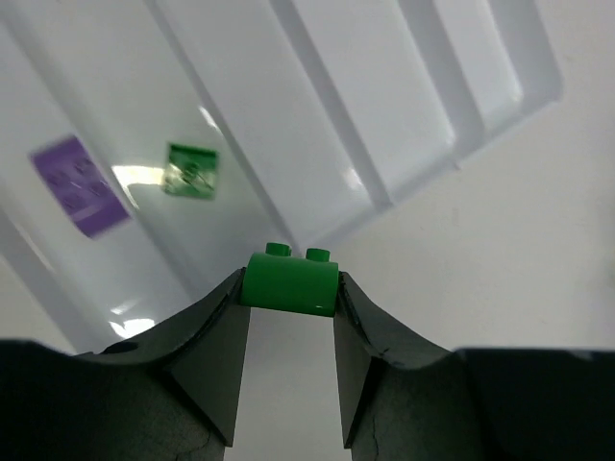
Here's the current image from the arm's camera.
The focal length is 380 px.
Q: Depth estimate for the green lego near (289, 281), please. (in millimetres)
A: 129 mm
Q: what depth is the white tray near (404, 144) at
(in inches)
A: 12.7 in
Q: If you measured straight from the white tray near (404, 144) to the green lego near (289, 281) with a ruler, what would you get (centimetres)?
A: 23.2 cm
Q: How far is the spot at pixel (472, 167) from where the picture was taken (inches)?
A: 13.9 in
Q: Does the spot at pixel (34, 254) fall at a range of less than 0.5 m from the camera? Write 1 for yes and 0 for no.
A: 1
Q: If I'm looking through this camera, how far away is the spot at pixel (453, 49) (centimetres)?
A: 33.1 cm
